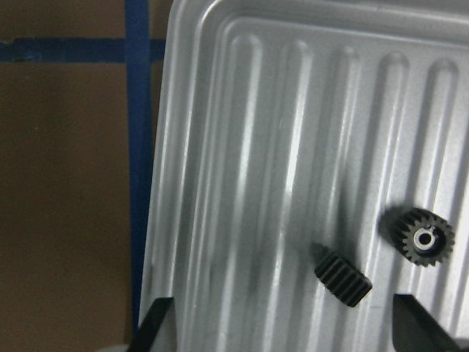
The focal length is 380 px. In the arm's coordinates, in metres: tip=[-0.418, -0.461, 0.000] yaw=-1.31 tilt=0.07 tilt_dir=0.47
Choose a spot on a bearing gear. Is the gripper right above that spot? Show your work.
Bearing gear: at (424, 235)
Going straight down, the gripper lands at: (280, 301)
Gap right in the picture: about 0.058 m
Gap up in the picture: about 0.031 m
Picture right, in the arm's axes = (cos(yaw), sin(yaw)) = (cos(-1.31), sin(-1.31)) = (0.258, -0.966)
Picture up, in the arm's axes = (-sin(yaw), cos(yaw)) = (0.966, 0.258)
Move = gap right * picture right + gap up * picture up = 0.058 * (0.258, -0.966) + 0.031 * (0.966, 0.258) = (0.045, -0.048) m
Goal = tip + move = (-0.418, -0.461) + (0.045, -0.048) = (-0.373, -0.509) m
Distance to move = sqrt(0.045^2 + (-0.048)^2) = 0.066 m
Lined up (within 0.02 m)? 0.066 >= 0.02, so no
